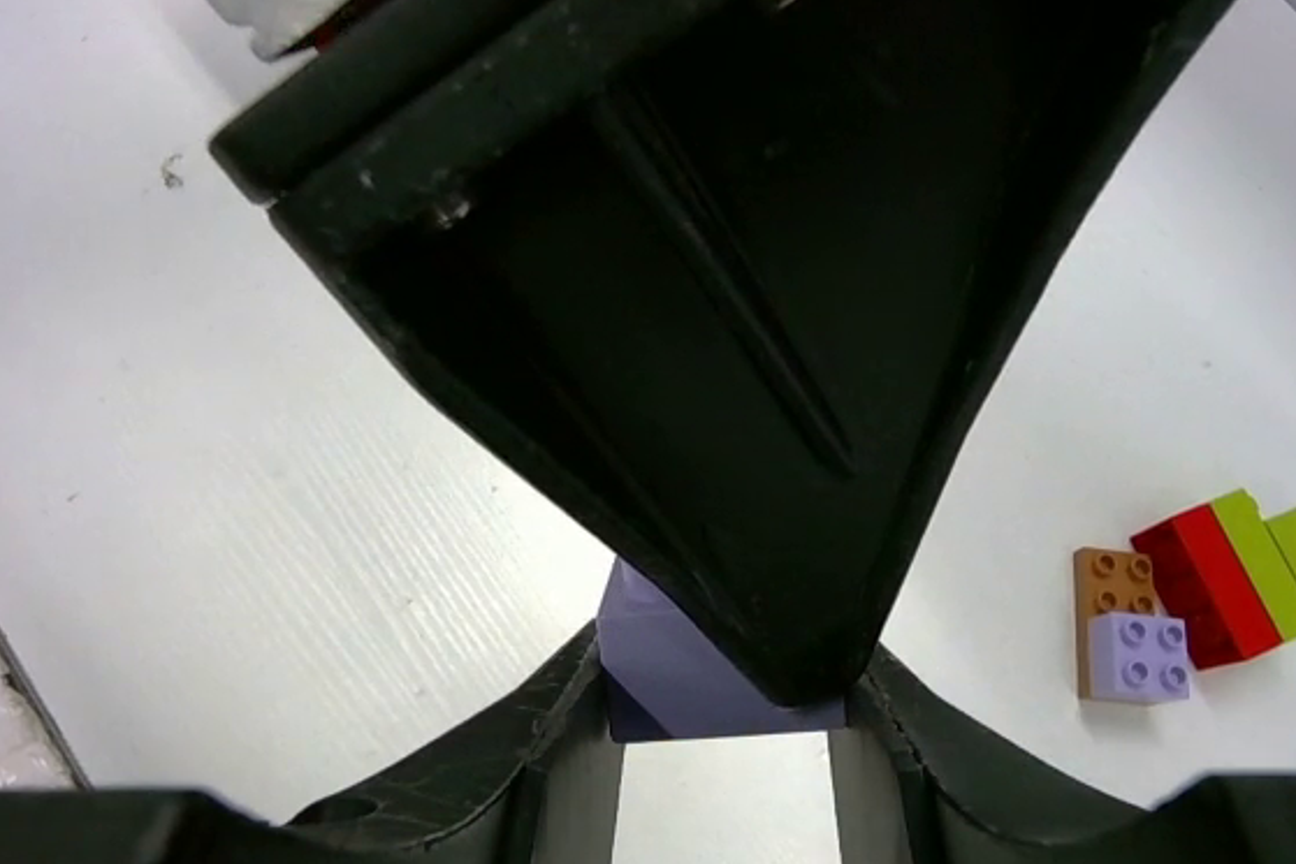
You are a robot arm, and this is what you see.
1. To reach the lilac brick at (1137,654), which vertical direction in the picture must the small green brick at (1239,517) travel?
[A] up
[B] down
[B] down
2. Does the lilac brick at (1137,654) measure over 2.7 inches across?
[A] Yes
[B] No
[B] No
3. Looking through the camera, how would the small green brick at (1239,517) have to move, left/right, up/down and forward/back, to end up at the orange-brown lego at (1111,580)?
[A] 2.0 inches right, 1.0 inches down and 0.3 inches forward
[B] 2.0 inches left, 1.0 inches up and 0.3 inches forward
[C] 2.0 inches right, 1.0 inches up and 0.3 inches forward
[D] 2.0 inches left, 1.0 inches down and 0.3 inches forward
[D] 2.0 inches left, 1.0 inches down and 0.3 inches forward
